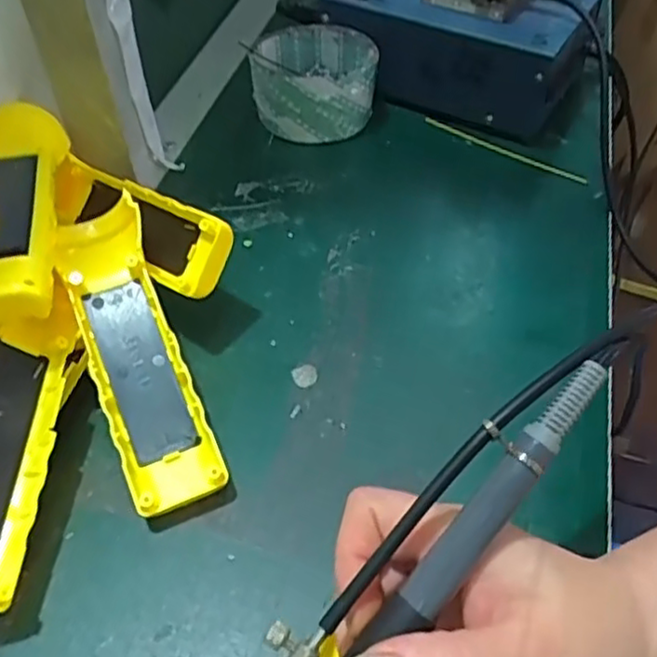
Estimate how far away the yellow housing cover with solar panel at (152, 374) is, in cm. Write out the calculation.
Endpoints: (89, 220), (183, 505)
Actual size ~ 14.8 cm
Apparent size = sqrt((183 - 89)**2 + (505 - 220)**2) = 300 px
Focal length ~ 690 px
Distance = focal length * actual size / apparent size = 690 * 14.8 / 300 = 34.0 cm
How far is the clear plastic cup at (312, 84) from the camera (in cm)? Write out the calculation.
Endpoints: (252, 84), (375, 84)
Actual size ~ 9.2 cm
Apparent size = 375 - 252 = 123 px
Distance = focal length * actual size / apparent size = 690 * 9.2 / 123 = 51.6 cm
